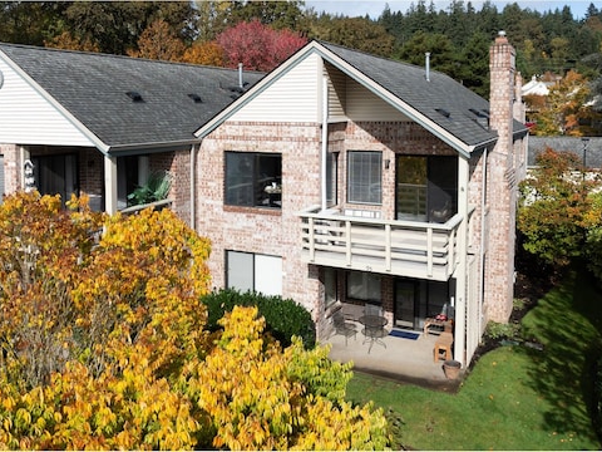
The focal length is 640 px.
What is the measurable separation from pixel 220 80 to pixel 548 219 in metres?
16.4

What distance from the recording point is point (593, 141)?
48221mm

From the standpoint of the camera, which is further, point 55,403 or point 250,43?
point 250,43

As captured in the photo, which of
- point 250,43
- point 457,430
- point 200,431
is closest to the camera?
point 200,431

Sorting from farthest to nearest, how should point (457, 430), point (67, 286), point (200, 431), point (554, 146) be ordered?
point (554, 146) → point (457, 430) → point (67, 286) → point (200, 431)

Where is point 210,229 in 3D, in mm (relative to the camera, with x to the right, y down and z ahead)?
(-3226, 110, 22470)

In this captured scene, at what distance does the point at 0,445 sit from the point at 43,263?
18.8 feet

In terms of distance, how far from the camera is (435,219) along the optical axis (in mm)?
21476

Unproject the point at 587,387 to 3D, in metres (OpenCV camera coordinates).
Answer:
(8.52, 4.80, 19.38)

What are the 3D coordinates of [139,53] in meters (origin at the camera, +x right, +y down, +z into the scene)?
(-14.89, -15.93, 58.26)

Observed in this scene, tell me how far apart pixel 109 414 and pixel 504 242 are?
62.7 feet

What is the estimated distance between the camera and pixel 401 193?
21897 millimetres

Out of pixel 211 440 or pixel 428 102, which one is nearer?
pixel 211 440

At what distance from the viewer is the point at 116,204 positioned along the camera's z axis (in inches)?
750

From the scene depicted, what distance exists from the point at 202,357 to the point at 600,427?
1112cm

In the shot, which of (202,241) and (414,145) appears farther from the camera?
(414,145)

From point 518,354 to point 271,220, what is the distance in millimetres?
9305

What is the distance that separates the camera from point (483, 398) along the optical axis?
18.2 metres

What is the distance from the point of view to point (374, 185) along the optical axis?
22232mm

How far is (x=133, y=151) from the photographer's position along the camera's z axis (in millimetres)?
19472

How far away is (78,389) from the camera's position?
24.3 ft

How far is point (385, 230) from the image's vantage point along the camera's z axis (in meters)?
18.8

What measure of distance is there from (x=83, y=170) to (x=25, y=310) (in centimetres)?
1306
